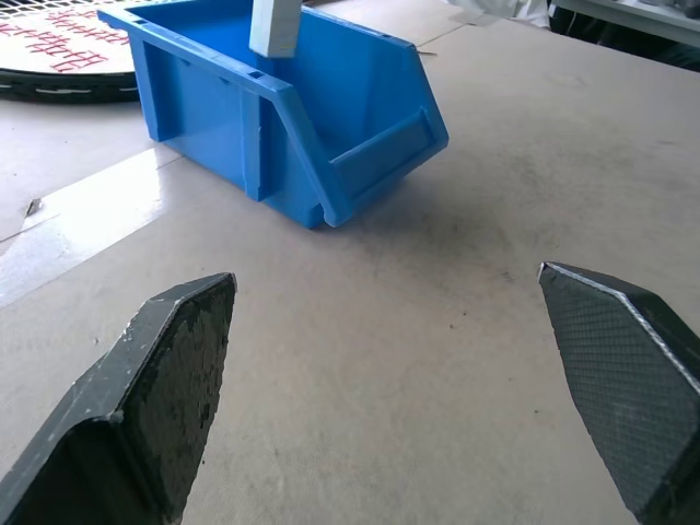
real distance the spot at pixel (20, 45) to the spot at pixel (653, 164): 49 centimetres
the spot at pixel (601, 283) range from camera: 8 centimetres
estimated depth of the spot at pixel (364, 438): 16 centimetres
